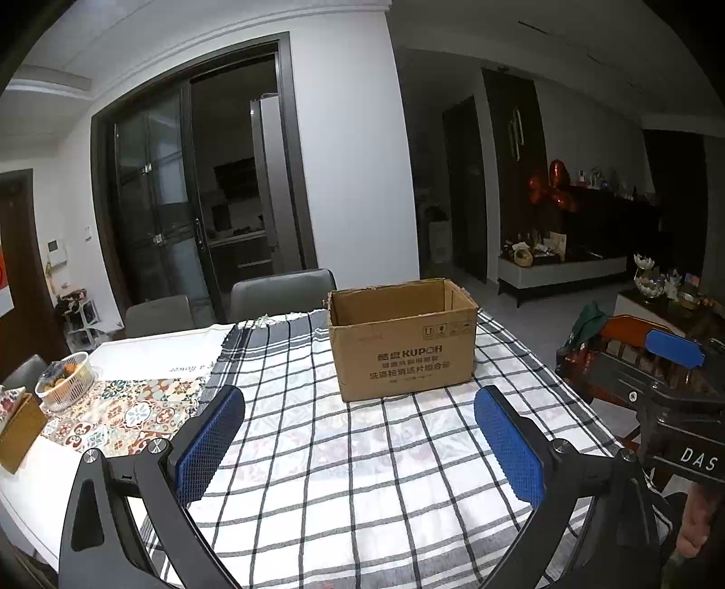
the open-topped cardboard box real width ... 22.6 cm
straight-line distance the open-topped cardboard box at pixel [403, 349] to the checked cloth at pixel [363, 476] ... 19.7 cm
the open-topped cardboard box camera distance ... 41.8 cm
